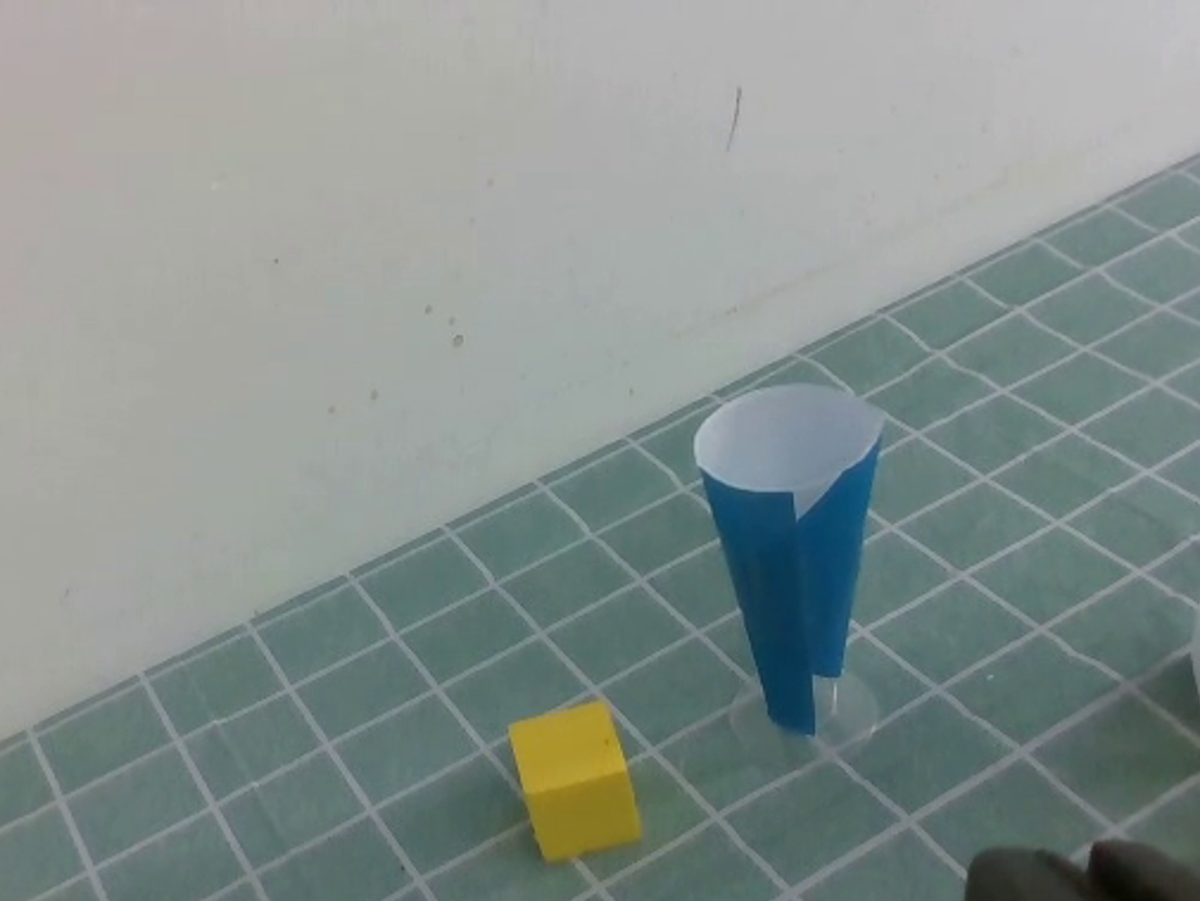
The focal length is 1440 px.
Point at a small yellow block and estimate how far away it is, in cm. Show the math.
Pixel: (571, 761)
Edge pixels: (557, 711), (593, 849)
Apparent span = sqrt((593 - 557)**2 + (849 - 711)**2) = 143 px
True span ~ 4.9 cm
Distance = focal length * true span / apparent span = 1440 * 4.9 / 143 = 49.3 cm
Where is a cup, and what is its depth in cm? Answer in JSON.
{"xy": [787, 452], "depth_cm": 47.3}
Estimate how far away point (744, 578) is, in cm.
47.2
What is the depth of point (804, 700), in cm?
51.1
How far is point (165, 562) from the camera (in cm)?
61.0
